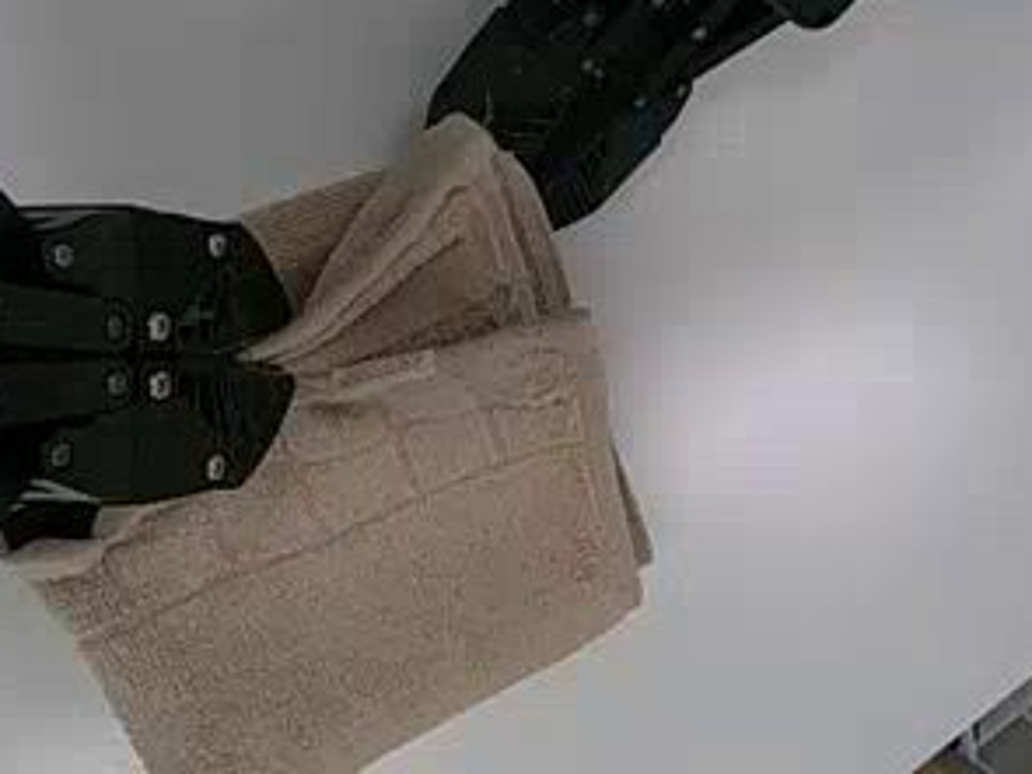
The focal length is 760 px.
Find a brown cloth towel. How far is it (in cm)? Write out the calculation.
Location: (302, 611)
Opposite edges: (64, 622), (593, 334)
Apparent size = √((593 - 64)² + (622 - 334)²) = 602 px
Actual size ≈ 19.5 cm
Distance = focal length × actual size / apparent size = 760 × 19.5 / 602 = 24.6 cm
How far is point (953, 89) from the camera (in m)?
0.35
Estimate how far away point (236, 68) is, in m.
0.24
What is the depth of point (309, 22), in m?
0.24
